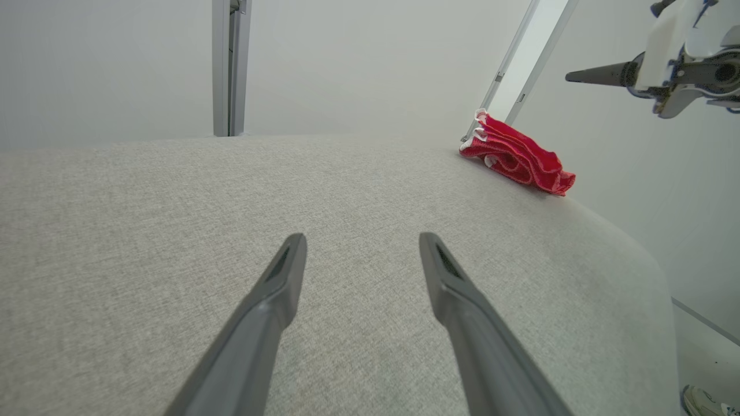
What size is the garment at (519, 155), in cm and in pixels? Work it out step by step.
Physical span ≈ 18.0 cm
Edge pixels: (473, 132), (574, 182)
Span in the image = √((574 − 473)² + (182 − 132)²) = 113 px
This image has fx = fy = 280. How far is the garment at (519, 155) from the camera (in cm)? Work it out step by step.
Depth = focal length × physical span ÷ span in the image = 280 × 18.0 ÷ 113 = 44.6 cm
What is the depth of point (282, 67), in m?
0.60
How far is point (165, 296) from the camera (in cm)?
13.6
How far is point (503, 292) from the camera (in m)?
0.22
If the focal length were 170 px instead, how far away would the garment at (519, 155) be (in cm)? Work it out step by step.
Depth = focal length × physical span ÷ span in the image = 170 × 18.0 ÷ 113 = 27.1 cm
